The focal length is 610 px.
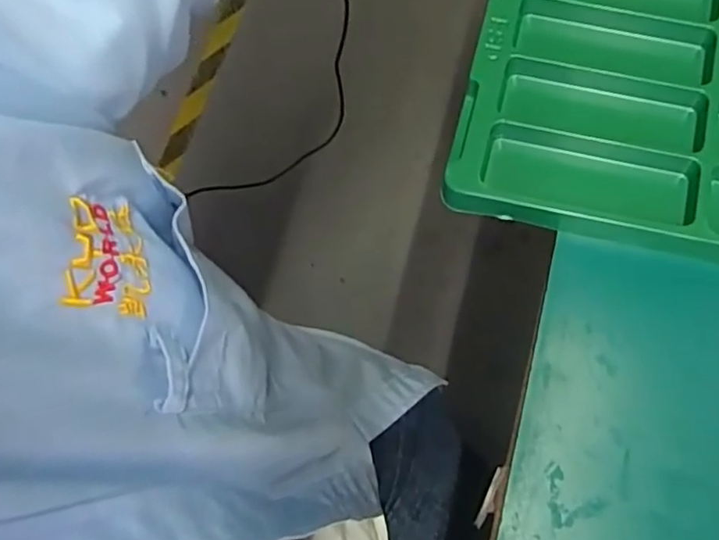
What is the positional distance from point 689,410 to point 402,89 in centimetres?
100.8

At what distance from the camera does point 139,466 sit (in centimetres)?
20.2

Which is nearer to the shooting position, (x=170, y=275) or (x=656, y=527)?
(x=170, y=275)

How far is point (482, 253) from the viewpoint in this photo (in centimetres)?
101.2

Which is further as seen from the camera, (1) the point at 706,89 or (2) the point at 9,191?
(1) the point at 706,89

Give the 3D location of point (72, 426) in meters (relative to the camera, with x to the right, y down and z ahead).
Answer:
(-0.079, 0.045, 0.190)

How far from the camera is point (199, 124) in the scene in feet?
4.151

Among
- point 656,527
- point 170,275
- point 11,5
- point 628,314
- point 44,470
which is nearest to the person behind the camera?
point 44,470

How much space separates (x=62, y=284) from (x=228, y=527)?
9.6 centimetres

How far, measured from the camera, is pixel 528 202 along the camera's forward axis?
30.2 cm

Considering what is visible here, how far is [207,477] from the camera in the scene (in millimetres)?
225

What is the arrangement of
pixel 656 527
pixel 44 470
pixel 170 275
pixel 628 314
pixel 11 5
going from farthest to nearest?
pixel 628 314, pixel 656 527, pixel 170 275, pixel 11 5, pixel 44 470

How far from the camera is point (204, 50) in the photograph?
1.282m

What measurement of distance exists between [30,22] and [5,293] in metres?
0.083

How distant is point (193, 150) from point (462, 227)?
0.546 m

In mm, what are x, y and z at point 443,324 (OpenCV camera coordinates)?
(142, 90, 991)

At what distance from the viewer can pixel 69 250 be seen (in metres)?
0.196

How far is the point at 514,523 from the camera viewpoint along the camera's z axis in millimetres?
276

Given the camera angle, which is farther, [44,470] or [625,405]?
[625,405]

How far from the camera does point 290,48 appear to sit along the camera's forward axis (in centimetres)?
121.8

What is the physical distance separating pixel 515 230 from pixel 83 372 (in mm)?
857

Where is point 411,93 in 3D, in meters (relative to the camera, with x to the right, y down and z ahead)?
(0.108, -0.339, 1.185)

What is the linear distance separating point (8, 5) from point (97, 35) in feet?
0.085
